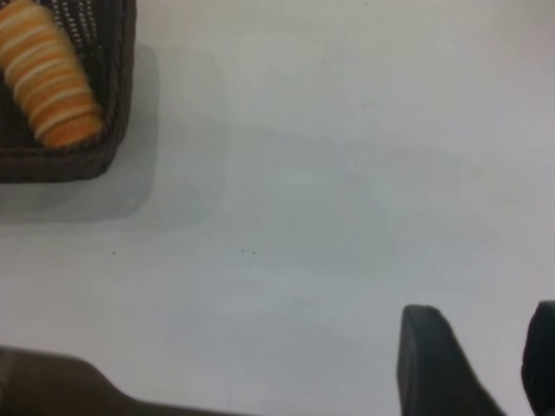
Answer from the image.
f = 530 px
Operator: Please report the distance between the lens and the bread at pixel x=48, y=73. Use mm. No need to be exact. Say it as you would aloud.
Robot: four hundred eighteen millimetres
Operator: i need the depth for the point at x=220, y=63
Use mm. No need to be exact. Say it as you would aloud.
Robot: five hundred thirty-two millimetres
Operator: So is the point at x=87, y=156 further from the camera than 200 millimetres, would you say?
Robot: yes
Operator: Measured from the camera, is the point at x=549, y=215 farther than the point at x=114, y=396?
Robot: yes
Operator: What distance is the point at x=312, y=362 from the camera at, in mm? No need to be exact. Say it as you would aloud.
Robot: four hundred seven millimetres
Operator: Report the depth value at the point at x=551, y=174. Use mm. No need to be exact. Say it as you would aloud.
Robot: four hundred ninety-three millimetres
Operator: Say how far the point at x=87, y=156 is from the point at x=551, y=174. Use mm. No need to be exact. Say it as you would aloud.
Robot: four hundred seven millimetres
